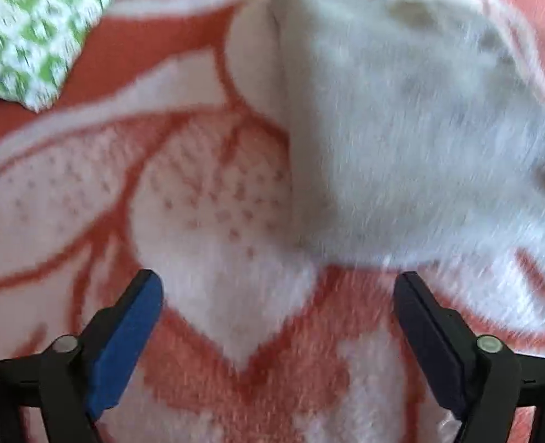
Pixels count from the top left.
Give the pixel coordinates of an orange-and-white blanket.
[230, 391]
Where in the image can you see a small grey garment?
[406, 127]
